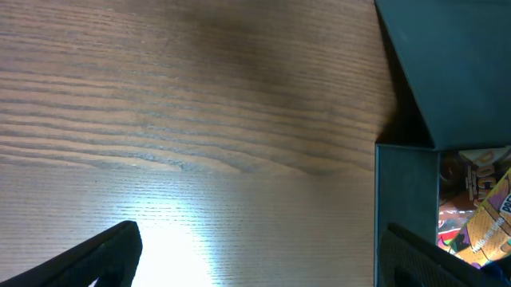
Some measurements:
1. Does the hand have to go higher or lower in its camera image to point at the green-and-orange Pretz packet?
down
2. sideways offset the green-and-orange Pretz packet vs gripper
right 19.8 centimeters
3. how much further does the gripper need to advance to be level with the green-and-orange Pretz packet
9.5 centimeters
